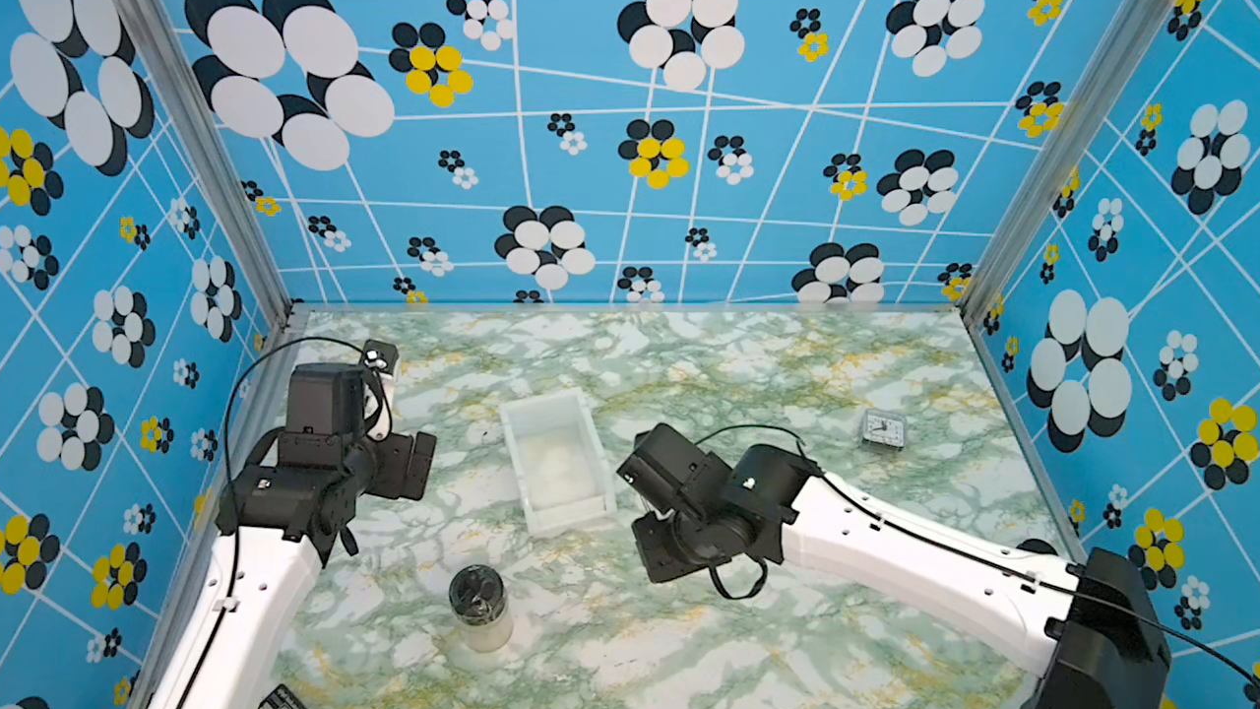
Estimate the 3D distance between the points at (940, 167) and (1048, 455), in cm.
45.2
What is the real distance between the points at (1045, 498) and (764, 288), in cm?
52.4
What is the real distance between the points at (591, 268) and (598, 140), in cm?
23.9
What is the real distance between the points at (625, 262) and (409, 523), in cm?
54.5
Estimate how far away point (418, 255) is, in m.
1.194
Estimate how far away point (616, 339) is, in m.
1.184
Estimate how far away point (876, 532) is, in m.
0.506
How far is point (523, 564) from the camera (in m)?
0.942
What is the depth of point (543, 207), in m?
1.127
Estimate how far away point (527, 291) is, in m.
1.251
